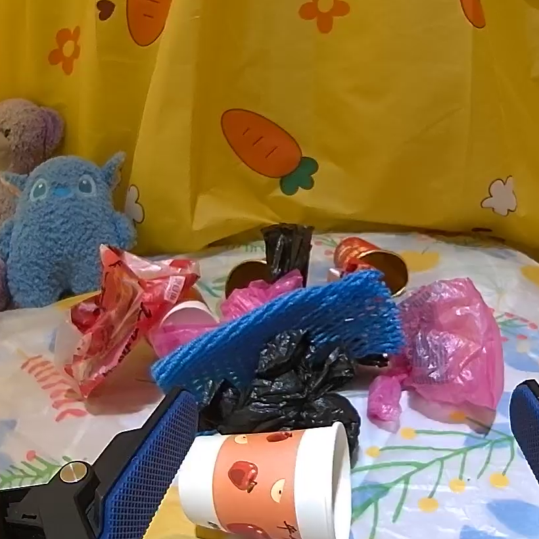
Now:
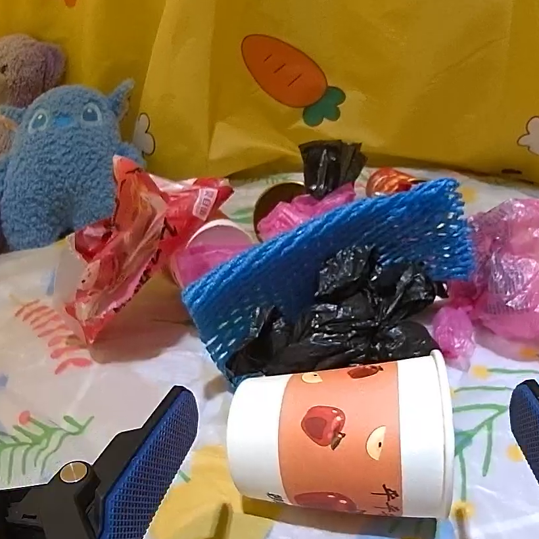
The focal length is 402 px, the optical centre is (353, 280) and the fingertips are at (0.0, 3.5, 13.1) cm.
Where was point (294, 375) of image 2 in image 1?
[230, 437]
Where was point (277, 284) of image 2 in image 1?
[230, 360]
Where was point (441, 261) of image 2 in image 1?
[373, 338]
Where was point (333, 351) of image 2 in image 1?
[268, 417]
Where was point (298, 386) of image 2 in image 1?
[230, 445]
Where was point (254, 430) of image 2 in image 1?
[196, 477]
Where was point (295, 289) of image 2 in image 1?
[245, 364]
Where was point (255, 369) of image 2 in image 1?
[211, 427]
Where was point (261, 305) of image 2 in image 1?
[215, 378]
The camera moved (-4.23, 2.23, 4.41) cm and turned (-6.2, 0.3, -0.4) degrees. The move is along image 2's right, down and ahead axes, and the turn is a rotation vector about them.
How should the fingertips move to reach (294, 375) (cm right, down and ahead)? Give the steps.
Match in image 1: (230, 437)
Lens distortion: too large to triangulate
Depth by eye ≈ 15.3 cm
Right of the camera = (x - centre x) × depth / focal length = (294 - 353) × 15.3 / 402 = -2.2 cm
Down from the camera = (y - centre y) × depth / focal length = (375 - 280) × 15.3 / 402 = 3.6 cm
From the fingertips = (right, down, depth) - fingertips = (-2.2, 3.6, 15.3) - (0.0, 3.5, 13.1) = (-2.2, 0.1, 2.2) cm
Between the fingers? no
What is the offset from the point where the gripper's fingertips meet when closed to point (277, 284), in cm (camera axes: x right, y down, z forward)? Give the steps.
Match in image 1: (230, 360)
Lens distortion: too large to triangulate
Depth by eye ≈ 19.4 cm
Right of the camera = (x - centre x) × depth / focal length = (277 - 353) × 19.4 / 402 = -3.7 cm
Down from the camera = (y - centre y) × depth / focal length = (284 - 280) × 19.4 / 402 = 0.2 cm
From the fingertips = (right, down, depth) - fingertips = (-3.7, 0.2, 19.4) - (0.0, 3.5, 13.1) = (-3.7, -3.3, 6.3) cm
Between the fingers? no
